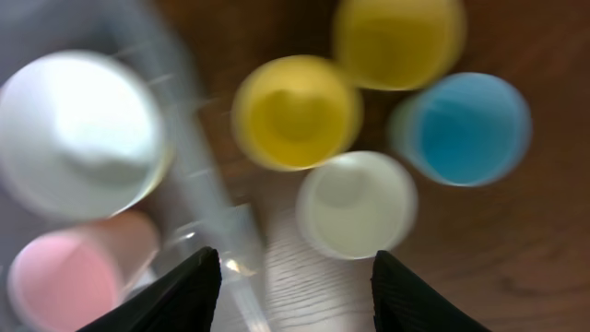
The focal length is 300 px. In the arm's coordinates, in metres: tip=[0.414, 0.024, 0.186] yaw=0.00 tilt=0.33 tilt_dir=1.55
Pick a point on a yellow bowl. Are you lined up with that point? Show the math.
Yellow bowl: at (298, 116)
Going straight down, the gripper lands at: (291, 181)
Offset right in the image ≈ 0.005 m
Offset up in the image ≈ 0.061 m
Image right, in the arm's axes = (cos(yaw), sin(yaw)) = (cos(0.00), sin(0.00)) = (1.000, 0.000)
Image up, in the arm's axes = (-sin(yaw), cos(yaw)) = (0.000, 1.000)
Move = offset right · image right + offset up · image up = 0.005 · (1.000, 0.000) + 0.061 · (0.000, 1.000) = (0.005, 0.061) m
New position = tip + move = (0.414, 0.024) + (0.005, 0.061) = (0.419, 0.085) m
Length of the move = √(0.005² + 0.061²) = 0.061 m
Lined up (within 0.02 m)? 0.061 ≥ 0.02, so no
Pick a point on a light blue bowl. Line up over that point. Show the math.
Light blue bowl: at (459, 127)
Going straight down, the gripper lands at: (291, 181)
Offset right in the image ≈ 0.131 m
Offset up in the image ≈ 0.051 m
Image right, in the arm's axes = (cos(yaw), sin(yaw)) = (cos(0.00), sin(0.00)) = (1.000, 0.000)
Image up, in the arm's axes = (-sin(yaw), cos(yaw)) = (0.000, 1.000)
Move = offset right · image right + offset up · image up = 0.131 · (1.000, 0.000) + 0.051 · (0.000, 1.000) = (0.131, 0.051) m
New position = tip + move = (0.414, 0.024) + (0.131, 0.051) = (0.545, 0.075) m
Length of the move = √(0.131² + 0.051²) = 0.141 m
Lined up to begin with (within 0.02 m)? 0.141 ≥ 0.02, so no
